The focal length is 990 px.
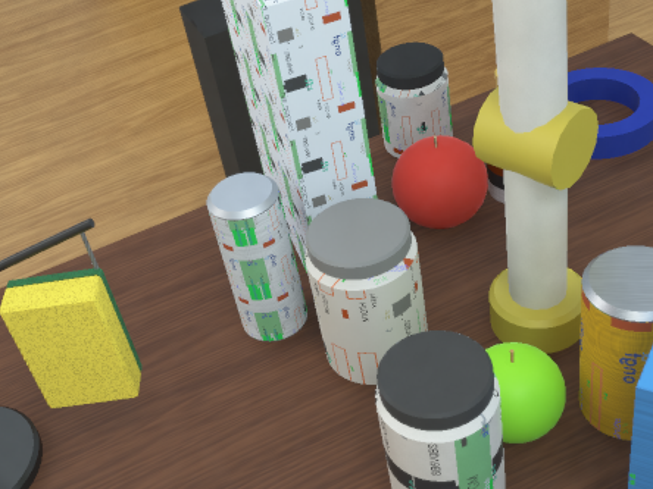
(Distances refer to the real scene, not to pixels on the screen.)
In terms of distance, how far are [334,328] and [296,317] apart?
79mm

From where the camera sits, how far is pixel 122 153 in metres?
2.641

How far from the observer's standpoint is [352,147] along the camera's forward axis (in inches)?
27.11

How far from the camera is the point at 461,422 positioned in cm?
55.2

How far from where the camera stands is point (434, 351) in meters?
0.582

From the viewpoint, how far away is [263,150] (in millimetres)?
850

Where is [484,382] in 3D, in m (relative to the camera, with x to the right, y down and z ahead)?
(0.089, 0.078, 0.559)

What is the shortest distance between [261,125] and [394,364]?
30.2 cm

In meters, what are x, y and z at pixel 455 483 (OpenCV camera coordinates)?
(0.076, 0.142, 0.582)

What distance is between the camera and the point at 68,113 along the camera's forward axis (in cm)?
284.1

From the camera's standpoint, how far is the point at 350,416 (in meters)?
0.709

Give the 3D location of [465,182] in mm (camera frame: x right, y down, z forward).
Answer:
(112, -50, 799)

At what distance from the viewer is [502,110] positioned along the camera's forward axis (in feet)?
2.029

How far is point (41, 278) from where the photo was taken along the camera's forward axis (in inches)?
23.35
